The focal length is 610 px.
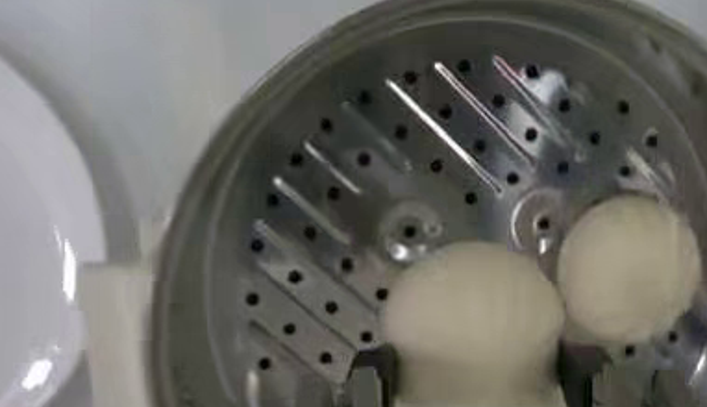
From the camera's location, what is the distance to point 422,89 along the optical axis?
0.999ft

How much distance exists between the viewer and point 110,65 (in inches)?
17.67

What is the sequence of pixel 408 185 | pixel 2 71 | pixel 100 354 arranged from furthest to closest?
pixel 2 71 → pixel 408 185 → pixel 100 354

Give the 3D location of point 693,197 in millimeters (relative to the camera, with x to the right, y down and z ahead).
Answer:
(188, -4, 313)

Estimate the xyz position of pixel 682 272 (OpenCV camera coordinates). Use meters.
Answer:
(0.159, 0.034, 0.274)

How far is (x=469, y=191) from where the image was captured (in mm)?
313

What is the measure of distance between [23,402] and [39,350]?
38 millimetres

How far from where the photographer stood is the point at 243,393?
1.072ft

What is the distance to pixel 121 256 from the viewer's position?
1.539ft

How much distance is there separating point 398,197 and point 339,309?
0.219 ft

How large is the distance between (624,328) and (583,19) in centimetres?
15.1

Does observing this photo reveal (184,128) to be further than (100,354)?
Yes

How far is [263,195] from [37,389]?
26.7 cm

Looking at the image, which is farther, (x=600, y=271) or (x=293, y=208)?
(x=293, y=208)

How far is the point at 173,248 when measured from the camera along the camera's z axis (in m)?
0.247

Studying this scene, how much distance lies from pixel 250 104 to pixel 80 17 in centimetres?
27.2

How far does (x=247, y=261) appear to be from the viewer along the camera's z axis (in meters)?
0.318

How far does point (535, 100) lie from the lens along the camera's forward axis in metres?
0.306

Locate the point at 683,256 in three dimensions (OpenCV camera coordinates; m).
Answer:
(0.160, 0.026, 0.275)

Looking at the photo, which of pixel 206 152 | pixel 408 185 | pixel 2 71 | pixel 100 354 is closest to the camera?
pixel 206 152

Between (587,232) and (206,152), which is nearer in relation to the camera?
(206,152)

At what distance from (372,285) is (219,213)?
84 millimetres

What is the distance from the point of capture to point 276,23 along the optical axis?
0.445m
